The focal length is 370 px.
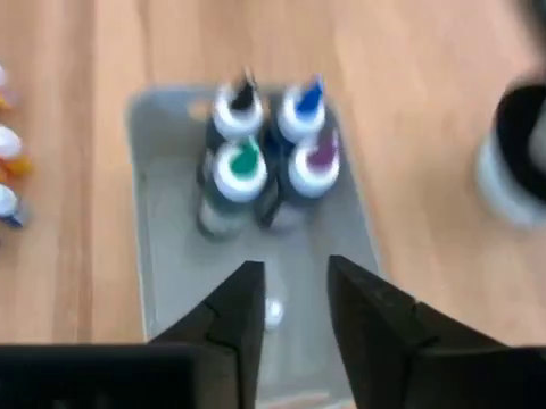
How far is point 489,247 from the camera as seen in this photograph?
0.352 meters

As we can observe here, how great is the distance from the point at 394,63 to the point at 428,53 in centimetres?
5.3

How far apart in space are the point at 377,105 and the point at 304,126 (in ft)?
0.622

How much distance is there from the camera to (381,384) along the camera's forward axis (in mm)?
70

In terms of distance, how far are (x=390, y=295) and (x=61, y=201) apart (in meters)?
0.256

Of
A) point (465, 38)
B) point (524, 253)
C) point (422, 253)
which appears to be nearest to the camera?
point (422, 253)

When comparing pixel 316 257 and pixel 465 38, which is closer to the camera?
pixel 316 257

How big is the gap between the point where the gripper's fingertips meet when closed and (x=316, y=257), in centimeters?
18.8

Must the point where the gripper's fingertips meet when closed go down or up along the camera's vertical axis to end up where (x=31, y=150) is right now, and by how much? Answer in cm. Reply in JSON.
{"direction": "up", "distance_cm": 5.9}

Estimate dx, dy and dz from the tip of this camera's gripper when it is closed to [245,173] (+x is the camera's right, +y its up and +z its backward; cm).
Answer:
(-2.2, 3.6, -8.7)

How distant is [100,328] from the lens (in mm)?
239

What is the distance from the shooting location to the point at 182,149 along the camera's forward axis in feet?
0.942

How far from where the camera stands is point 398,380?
6.4cm

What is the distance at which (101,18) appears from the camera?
0.326 meters

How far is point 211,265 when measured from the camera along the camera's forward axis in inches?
10.69

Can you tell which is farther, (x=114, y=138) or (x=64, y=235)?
(x=114, y=138)

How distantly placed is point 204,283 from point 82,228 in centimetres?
9.6

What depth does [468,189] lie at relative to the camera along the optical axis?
14.53 inches

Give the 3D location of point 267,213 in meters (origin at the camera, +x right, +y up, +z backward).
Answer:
(-0.004, -0.006, -0.271)

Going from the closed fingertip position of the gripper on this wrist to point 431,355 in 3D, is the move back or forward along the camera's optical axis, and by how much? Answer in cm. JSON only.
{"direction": "back", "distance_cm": 5.5}

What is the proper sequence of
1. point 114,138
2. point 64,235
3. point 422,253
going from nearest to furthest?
1. point 64,235
2. point 114,138
3. point 422,253

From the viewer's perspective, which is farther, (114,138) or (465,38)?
(465,38)

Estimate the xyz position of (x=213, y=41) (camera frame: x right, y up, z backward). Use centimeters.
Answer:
(-5.8, 15.7, -35.0)

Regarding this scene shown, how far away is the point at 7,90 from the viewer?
27.7 cm

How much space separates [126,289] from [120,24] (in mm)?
240

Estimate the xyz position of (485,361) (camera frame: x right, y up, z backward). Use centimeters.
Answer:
(2.5, -1.8, -4.3)

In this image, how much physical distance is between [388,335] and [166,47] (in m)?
0.337
